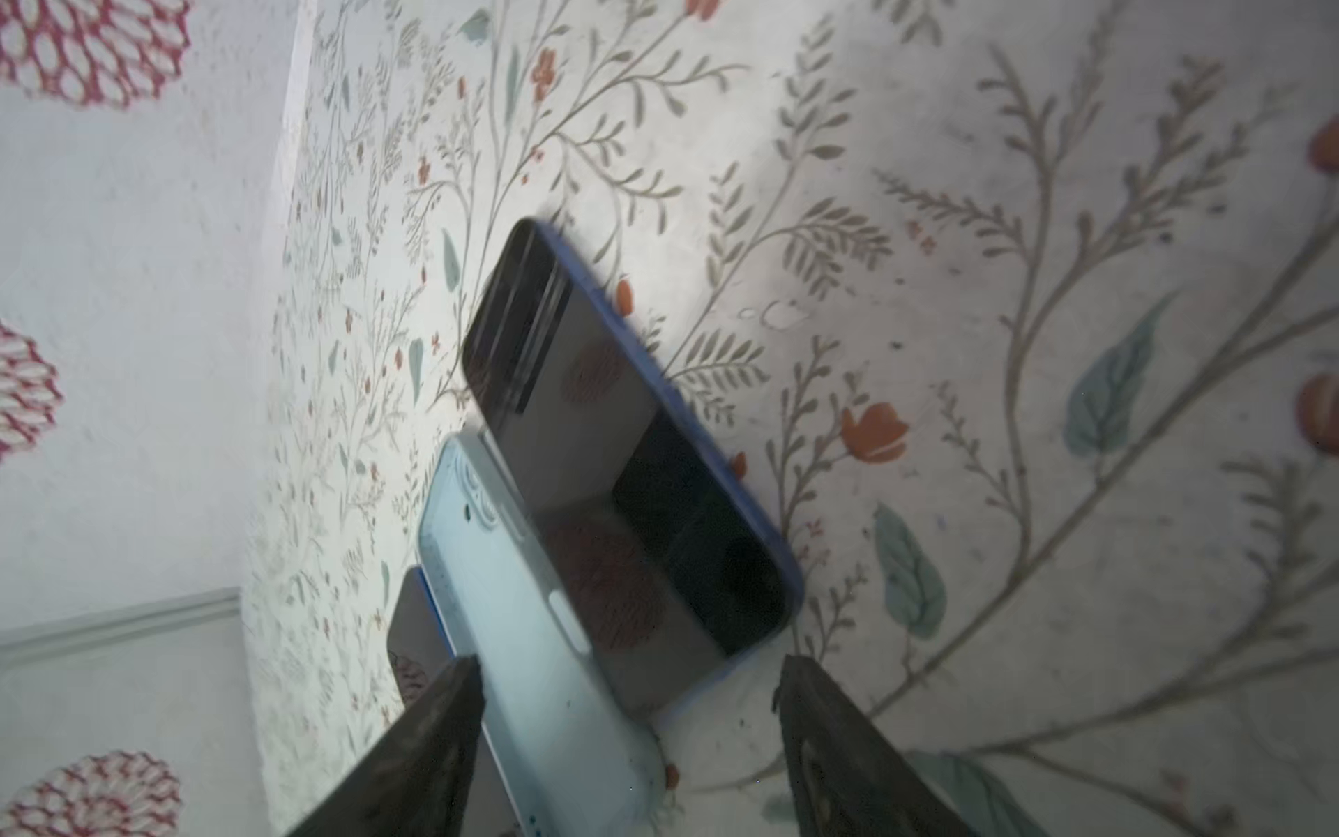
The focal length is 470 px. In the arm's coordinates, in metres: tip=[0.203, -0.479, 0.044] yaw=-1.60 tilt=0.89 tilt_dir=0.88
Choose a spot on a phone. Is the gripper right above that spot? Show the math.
Phone: at (671, 559)
Going straight down, the gripper lands at: (712, 637)
Gap right in the picture ≈ -0.012 m
Gap up in the picture ≈ 0.016 m
Picture right, in the arm's axes = (cos(yaw), sin(yaw)) = (cos(-1.60), sin(-1.60)) = (-0.029, -1.000)
Picture up, in the arm's axes = (-sin(yaw), cos(yaw)) = (1.000, -0.029)
Move = gap right × picture right + gap up × picture up = -0.012 × (-0.029, -1.000) + 0.016 × (1.000, -0.029) = (0.016, 0.012) m
Target = tip + move = (0.203, -0.479) + (0.016, 0.012) = (0.219, -0.467) m
Length of the move = √(0.016² + 0.012²) = 0.02000 m
Lined up (within 0.02 m)? 0.02000 ≥ 0.02, so no
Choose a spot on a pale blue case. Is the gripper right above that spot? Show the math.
Pale blue case: at (579, 759)
Going straight down, the gripper lands at: (712, 637)
Gap right in the picture ≈ -0.058 m
Gap up in the picture ≈ -0.057 m
Picture right, in the arm's axes = (cos(yaw), sin(yaw)) = (cos(-1.60), sin(-1.60)) = (-0.029, -1.000)
Picture up, in the arm's axes = (-sin(yaw), cos(yaw)) = (1.000, -0.029)
Move = gap right × picture right + gap up × picture up = -0.058 × (-0.029, -1.000) + (-0.057) × (1.000, -0.029) = (-0.055, 0.060) m
Target = tip + move = (0.203, -0.479) + (-0.055, 0.060) = (0.148, -0.419) m
Length of the move = √((-0.055)² + 0.060²) = 0.081 m
Lined up (within 0.02 m)? 0.081 ≥ 0.02, so no
